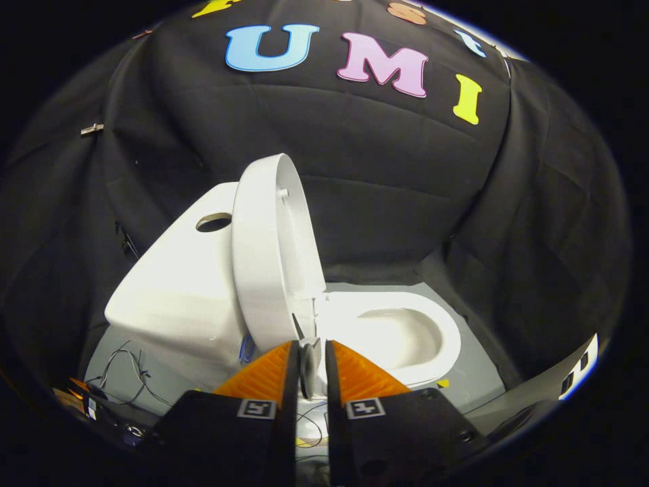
Which is the more faraway one, point (x=380, y=385) or point (x=423, y=292)? point (x=423, y=292)
From the camera, how far is point (x=407, y=350) in centimeters? Number only. 53.8
Tell me the distance from the viewpoint to point (x=447, y=208). I need it in centimeters. Number only. 96.7
Is the distance from the camera to point (x=184, y=314) greater than the distance to point (x=396, y=97)? (yes/no) No
I'd like to know the distance between point (x=380, y=385) and point (x=396, y=97). I need it in centimeters. Number only. 89.1
How far does point (x=416, y=258) lie from the point of view of this shot in centimeters? Number only. 117.6
